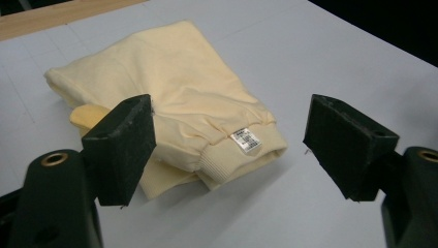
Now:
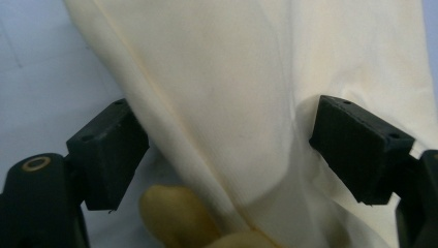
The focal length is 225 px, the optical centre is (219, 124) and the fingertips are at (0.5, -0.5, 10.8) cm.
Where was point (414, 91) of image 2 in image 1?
[227, 81]
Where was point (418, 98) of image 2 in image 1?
[230, 83]
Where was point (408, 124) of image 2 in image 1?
[227, 94]
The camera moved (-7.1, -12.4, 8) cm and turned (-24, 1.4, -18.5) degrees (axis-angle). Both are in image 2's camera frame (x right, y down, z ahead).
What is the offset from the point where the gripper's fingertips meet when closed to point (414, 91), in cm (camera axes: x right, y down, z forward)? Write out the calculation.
Same point in image 1: (227, 81)
Lens distortion: small
Without the rotation = (227, 81) rotated by (24, -1.4, 18.5) degrees = (255, -25)
Shift in x = 255 − 414 = -159 px
Pixels from centre = 255 − 219 = 36 px
Depth = (focal length × move right − pixels from centre × move ahead) / shift = (225 × (-7.1) − 36 × 8) / (-159) = (-1597.5 − 288) / (-159) = -1885.5 / (-159) = 11.9 cm
Right of the camera ≈ 10.5 cm
Down from the camera ≈ -1.8 cm
Offset = (right, down, depth) − fingertips = (10.5, -1.8, 11.9) − (0.5, -0.5, 10.8) = (10.0, -1.3, 1.1) cm
Is that point where the fingertips would close? no
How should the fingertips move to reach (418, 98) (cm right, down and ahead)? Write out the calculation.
Same point in image 1: (230, 83)
Lens distortion: small
Without the rotation = (230, 83) rotated by (24, -1.4, 18.5) degrees = (258, -21)
Shift in x = 258 − 418 = -160 px
Pixels from centre = 258 − 219 = 39 px
Depth = (focal length × move right − pixels from centre × move ahead) / shift = (225 × (-7.1) − 39 × 8) / (-160) = (-1597.5 − 312) / (-160) = -1909.5 / (-160) = 11.9 cm
Right of the camera ≈ 10.7 cm
Down from the camera ≈ -1.4 cm
Offset = (right, down, depth) − fingertips = (10.7, -1.4, 11.9) − (0.5, -0.5, 10.8) = (10.2, -0.9, 1.1) cm
Is that point where the fingertips would close? no
